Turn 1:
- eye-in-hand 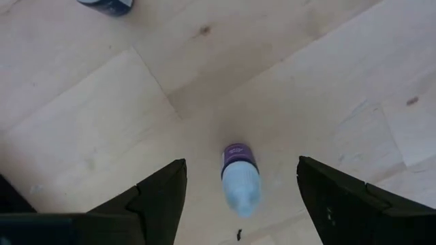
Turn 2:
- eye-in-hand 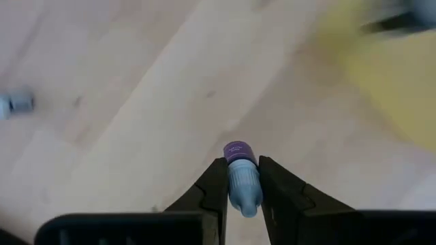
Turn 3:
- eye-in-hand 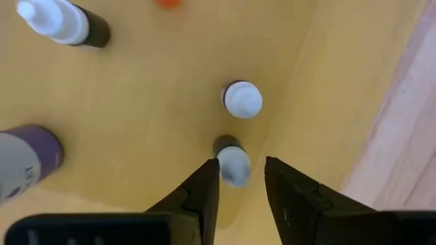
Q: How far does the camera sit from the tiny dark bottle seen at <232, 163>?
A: 10.7 centimeters
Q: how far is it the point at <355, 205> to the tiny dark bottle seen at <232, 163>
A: 5.7 centimeters
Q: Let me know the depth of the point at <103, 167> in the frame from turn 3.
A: 14.1 centimeters
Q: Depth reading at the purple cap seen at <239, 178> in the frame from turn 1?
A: 9.4 centimeters
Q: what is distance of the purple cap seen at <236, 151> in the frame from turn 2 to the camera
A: 10.4 centimeters
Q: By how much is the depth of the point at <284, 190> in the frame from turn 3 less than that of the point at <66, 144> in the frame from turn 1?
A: 4.7 centimeters
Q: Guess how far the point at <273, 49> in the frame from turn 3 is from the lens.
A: 13.1 centimeters
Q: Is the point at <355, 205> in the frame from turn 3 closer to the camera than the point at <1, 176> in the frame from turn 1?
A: yes
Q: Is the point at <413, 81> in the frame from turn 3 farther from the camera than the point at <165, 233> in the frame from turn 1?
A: yes
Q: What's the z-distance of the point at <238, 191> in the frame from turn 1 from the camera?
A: 9.0 centimeters
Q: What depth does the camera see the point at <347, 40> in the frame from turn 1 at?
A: 11.0 centimeters
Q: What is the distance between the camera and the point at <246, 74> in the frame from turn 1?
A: 11.5 centimeters
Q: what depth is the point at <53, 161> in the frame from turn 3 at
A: 12.7 centimeters
